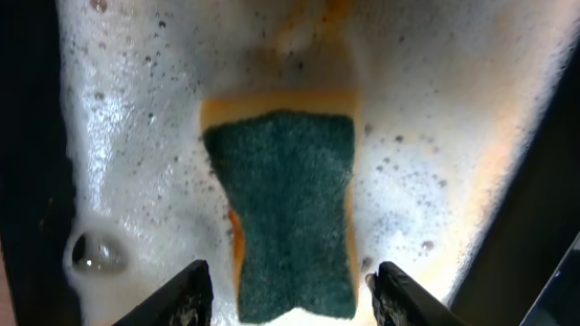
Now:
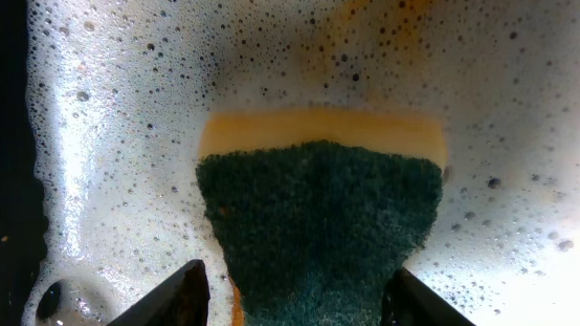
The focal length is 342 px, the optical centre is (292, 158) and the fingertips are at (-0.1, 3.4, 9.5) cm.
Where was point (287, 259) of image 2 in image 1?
[267, 191]
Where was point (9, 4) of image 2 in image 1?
[48, 35]
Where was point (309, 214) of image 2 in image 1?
[277, 159]
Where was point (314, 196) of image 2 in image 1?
[279, 146]
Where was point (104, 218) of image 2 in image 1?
[117, 184]
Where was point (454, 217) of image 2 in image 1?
[377, 160]
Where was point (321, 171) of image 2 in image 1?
[281, 129]
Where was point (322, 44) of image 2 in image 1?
[273, 48]
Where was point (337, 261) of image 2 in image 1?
[299, 189]
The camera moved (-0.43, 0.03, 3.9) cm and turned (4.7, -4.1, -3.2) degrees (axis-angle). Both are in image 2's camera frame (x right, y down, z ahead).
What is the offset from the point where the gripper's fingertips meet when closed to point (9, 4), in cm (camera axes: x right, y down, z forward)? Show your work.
In image 1: (48, 35)
Lens distortion: small
With the camera's turn undone = (48, 35) rotated by (-4.7, 4.1, 3.2) degrees = (95, 59)
Shift in x = 95 − 9 = 86 px
Pixels from centre = 95 − 292 = -197 px
Depth = (focal length × move right − pixels from centre × move ahead) / shift = (342 × (-0.43) − (-197) × 3.9) / 86 = (-147.06 − (-768.3)) / 86 = 621.24 / 86 = 7.2 cm
Right of the camera = (x − centre x) × depth / focal length = (9 − 292) × 7.2 / 342 = -6.0 cm
Down from the camera = (y − centre y) × depth / focal length = (4 − 158) × 7.2 / 342 = -3.2 cm
Offset = (right, down, depth) − fingertips = (-6.0, -3.2, 7.2) − (-0.1, 3.4, 9.5) = (-5.9, -6.6, -2.3) cm
Between the fingers? no
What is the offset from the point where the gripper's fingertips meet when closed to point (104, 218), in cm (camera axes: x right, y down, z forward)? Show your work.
In image 1: (117, 184)
Lens distortion: small
With the camera's turn undone = (117, 184) rotated by (-4.7, 4.1, 3.2) degrees = (144, 202)
Shift in x = 144 − 104 = 40 px
Pixels from centre = 144 − 292 = -148 px
Depth = (focal length × move right − pixels from centre × move ahead) / shift = (342 × (-0.43) − (-148) × 3.9) / 40 = (-147.06 − (-577.2)) / 40 = 430.14 / 40 = 10.8 cm
Right of the camera = (x − centre x) × depth / focal length = (104 − 292) × 10.8 / 342 = -5.9 cm
Down from the camera = (y − centre y) × depth / focal length = (218 − 158) × 10.8 / 342 = 1.9 cm
Offset = (right, down, depth) − fingertips = (-5.9, 1.9, 10.8) − (-0.1, 3.4, 9.5) = (-5.8, -1.5, 1.3) cm
Between the fingers? no
